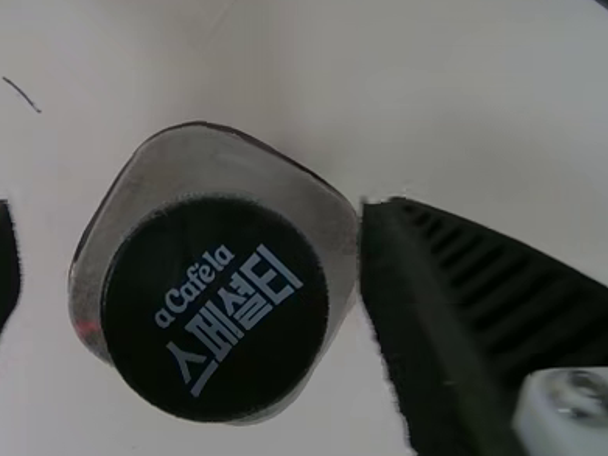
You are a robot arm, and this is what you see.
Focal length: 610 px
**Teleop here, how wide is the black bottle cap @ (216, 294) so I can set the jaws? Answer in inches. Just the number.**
1.5

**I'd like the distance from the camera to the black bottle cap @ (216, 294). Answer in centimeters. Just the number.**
10.2

